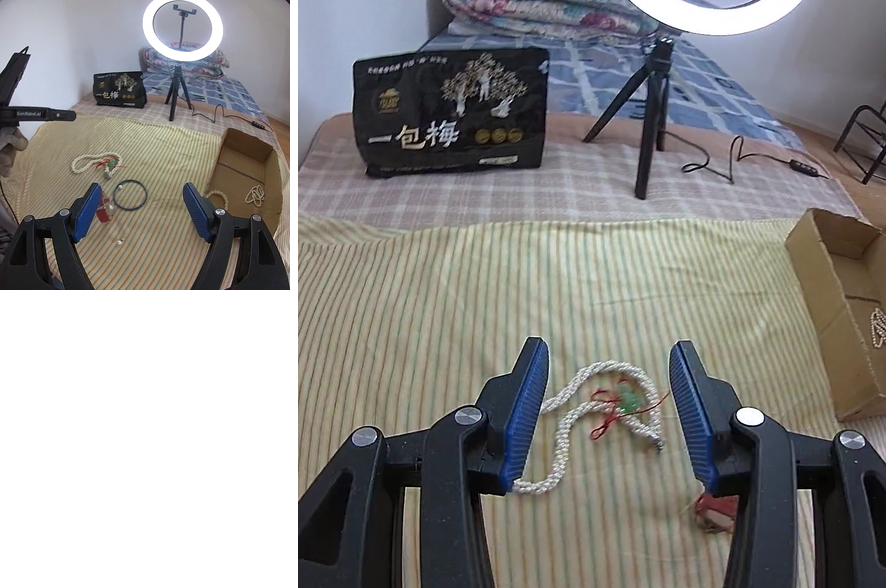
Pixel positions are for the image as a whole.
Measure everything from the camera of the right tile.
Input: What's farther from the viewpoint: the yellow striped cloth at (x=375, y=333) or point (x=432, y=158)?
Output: point (x=432, y=158)
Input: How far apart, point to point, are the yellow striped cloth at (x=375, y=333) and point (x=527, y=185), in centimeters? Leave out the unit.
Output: 24
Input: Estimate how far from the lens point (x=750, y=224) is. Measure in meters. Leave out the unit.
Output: 0.43
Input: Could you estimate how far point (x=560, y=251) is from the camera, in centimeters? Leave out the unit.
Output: 35
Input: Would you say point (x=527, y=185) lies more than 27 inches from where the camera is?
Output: No
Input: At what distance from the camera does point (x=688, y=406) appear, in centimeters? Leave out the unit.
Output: 9
